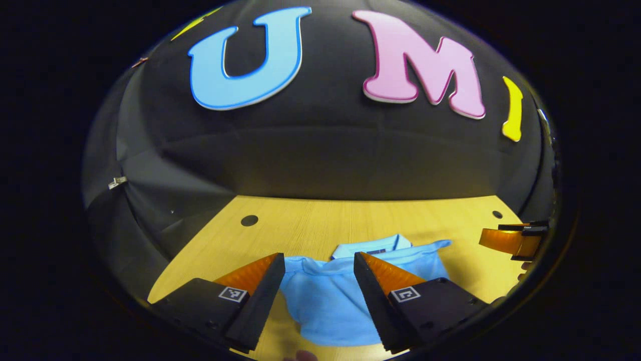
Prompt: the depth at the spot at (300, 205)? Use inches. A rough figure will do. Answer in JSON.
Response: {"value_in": 19}

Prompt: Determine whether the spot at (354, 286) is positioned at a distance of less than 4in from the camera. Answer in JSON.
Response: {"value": false}

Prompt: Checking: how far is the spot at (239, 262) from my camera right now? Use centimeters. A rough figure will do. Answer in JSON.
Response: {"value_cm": 28}

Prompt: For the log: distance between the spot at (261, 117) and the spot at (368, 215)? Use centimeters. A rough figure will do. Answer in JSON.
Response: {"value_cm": 39}

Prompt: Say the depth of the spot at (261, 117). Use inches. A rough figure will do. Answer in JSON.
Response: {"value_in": 13}

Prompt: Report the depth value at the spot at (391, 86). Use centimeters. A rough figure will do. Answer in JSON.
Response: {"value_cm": 24}

